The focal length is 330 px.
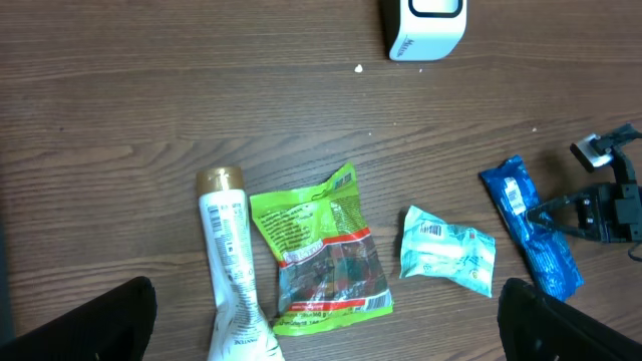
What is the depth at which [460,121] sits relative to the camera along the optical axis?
0.445 metres

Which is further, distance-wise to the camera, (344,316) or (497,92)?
(497,92)

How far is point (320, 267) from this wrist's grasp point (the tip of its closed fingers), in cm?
25.9

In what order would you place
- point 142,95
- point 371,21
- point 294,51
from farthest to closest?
point 371,21 > point 294,51 > point 142,95

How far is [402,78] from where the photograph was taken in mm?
439

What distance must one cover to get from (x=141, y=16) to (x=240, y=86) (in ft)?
0.468

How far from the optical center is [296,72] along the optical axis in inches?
16.16

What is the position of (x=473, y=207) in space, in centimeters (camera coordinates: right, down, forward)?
(20.0, 3.3, 42.7)

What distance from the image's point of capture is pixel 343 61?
1.398 ft

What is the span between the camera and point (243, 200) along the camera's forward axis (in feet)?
1.089

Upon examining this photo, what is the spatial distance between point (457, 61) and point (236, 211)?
370 mm

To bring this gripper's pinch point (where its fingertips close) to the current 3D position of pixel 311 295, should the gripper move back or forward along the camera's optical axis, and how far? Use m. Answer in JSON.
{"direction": "forward", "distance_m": 0.247}

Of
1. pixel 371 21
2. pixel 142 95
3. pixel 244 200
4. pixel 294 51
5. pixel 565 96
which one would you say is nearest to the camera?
pixel 244 200

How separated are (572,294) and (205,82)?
0.548 meters

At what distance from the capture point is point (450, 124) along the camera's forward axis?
1.450 feet

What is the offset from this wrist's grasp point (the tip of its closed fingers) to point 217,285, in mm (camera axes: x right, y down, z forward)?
(-106, 72, 236)

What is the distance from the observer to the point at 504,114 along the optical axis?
0.462 metres

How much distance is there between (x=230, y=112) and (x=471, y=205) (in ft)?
1.077

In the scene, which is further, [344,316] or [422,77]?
[422,77]

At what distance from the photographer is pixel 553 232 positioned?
407 millimetres

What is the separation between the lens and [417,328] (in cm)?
38.5

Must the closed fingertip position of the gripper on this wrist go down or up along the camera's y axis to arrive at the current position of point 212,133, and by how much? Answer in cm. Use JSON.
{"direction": "up", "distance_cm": 8.9}

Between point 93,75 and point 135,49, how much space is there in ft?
0.179

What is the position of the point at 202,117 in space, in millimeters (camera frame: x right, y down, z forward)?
(-140, -74, 378)

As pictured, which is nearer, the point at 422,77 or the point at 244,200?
the point at 244,200

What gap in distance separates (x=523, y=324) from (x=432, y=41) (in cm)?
39.7

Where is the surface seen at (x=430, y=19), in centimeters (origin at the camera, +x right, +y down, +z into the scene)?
(13.0, -19.4, 38.6)
